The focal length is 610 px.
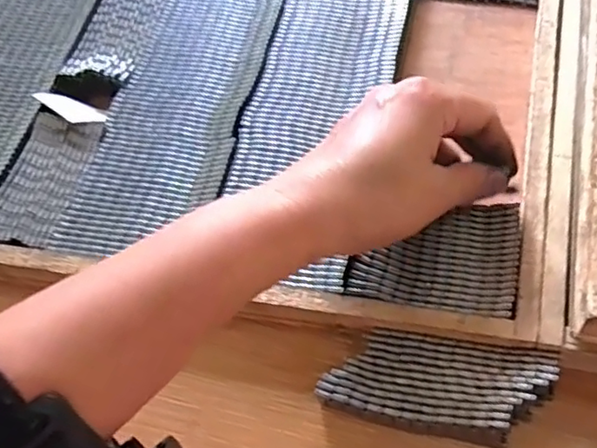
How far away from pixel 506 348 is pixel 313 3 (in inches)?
10.24

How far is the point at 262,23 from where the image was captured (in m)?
0.413

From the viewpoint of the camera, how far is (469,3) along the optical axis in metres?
0.417

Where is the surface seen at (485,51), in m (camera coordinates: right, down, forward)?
(0.125, -0.113, 0.392)

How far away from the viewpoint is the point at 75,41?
434 mm

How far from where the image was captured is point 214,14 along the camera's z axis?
428 millimetres

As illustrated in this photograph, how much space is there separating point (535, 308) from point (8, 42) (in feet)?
1.245

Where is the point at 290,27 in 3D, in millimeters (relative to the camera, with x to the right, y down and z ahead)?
(-1, -126, 406)

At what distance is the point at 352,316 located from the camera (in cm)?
30.4

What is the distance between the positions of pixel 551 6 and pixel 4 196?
346 mm

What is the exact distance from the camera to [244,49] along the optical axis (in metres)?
0.405

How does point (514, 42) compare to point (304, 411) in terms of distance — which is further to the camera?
point (514, 42)

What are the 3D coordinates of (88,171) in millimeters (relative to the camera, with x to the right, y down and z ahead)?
(-116, -29, 374)

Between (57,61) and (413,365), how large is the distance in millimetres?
302

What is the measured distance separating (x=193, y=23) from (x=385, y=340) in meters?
0.256

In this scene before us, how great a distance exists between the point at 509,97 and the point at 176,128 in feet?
0.666

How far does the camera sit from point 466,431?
0.272 m

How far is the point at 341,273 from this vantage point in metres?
0.311

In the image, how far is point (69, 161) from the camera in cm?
38.5
